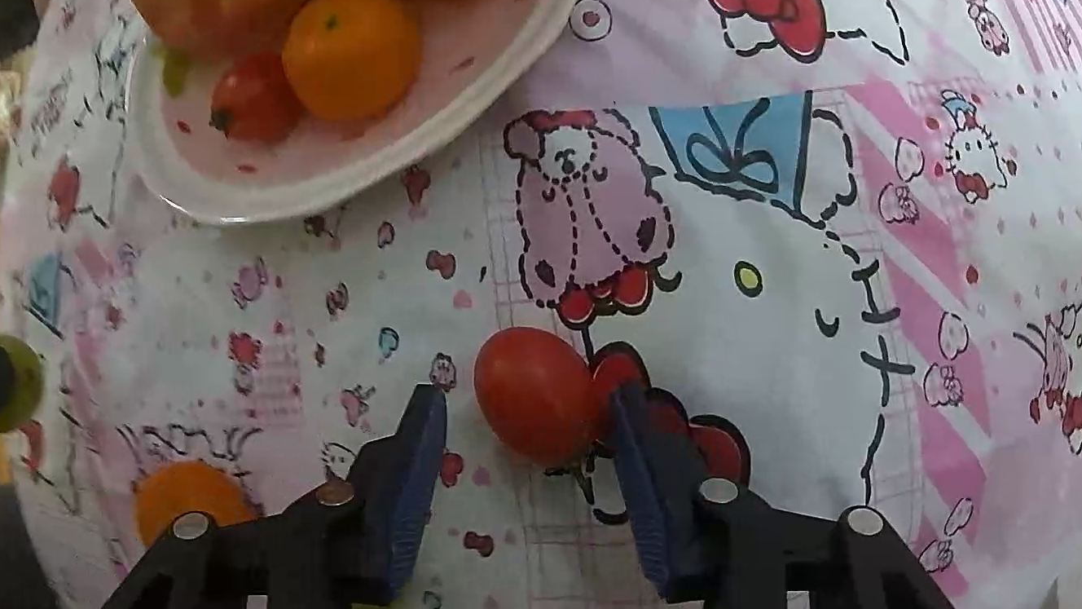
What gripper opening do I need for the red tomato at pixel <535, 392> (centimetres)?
2.7

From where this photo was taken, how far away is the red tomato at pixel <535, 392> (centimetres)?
11.5

